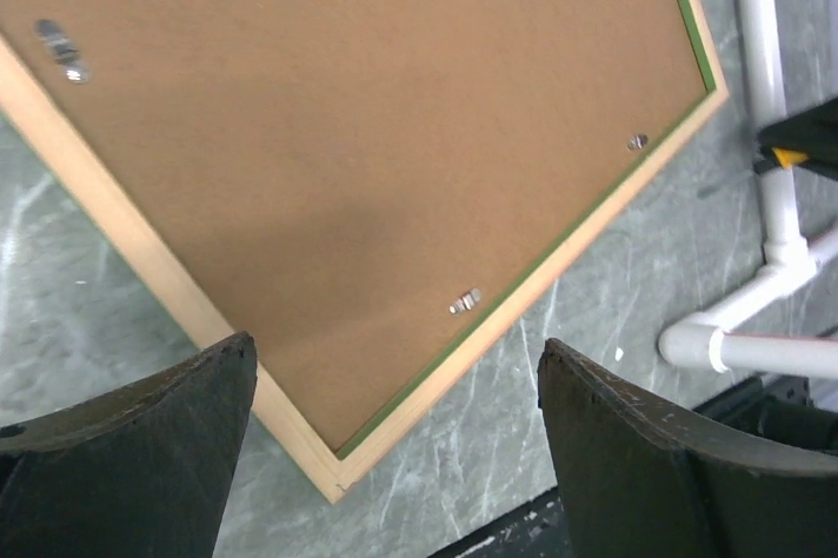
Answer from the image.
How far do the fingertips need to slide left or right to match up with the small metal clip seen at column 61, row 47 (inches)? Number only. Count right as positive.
-4.9
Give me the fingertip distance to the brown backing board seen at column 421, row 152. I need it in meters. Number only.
0.148
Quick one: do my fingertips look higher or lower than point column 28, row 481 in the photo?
Higher.
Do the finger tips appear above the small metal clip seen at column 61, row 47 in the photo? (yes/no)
No.
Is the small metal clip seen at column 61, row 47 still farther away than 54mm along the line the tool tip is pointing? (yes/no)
Yes.
